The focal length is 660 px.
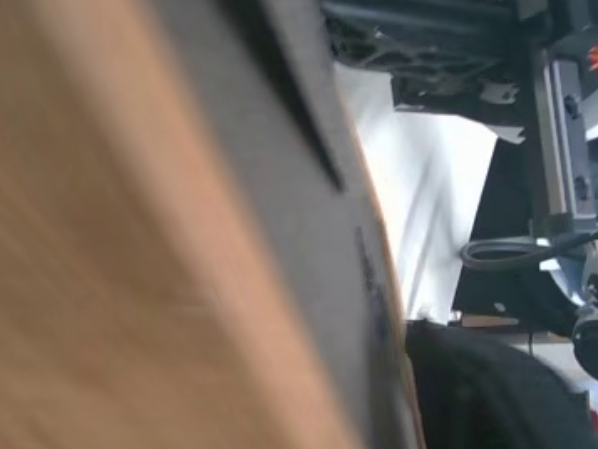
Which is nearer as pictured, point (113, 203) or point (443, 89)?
point (113, 203)

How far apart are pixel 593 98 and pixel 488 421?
0.421ft

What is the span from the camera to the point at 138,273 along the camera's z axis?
1.90 inches

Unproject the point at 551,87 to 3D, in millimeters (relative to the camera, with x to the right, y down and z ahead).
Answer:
(58, -31, 164)

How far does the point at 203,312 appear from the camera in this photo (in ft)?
0.163

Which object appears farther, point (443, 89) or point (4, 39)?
point (443, 89)

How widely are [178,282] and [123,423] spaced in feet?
0.044

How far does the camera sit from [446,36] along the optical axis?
16.0 centimetres

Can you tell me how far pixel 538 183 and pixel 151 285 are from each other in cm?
13.6

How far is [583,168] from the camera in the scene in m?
0.164

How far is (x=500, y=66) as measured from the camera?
17.1 cm

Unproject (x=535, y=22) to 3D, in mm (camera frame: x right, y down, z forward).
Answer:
(53, -46, 163)

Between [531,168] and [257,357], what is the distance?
0.433 feet

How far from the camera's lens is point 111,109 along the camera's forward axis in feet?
0.142

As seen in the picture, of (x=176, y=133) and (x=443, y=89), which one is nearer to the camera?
(x=176, y=133)

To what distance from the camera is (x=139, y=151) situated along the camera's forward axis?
0.146ft

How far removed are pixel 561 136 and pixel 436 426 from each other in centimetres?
10.4

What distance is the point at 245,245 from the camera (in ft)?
0.168

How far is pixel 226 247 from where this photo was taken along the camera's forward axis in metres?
0.049

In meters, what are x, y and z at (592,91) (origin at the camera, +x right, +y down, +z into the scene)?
(0.070, -0.032, 0.174)
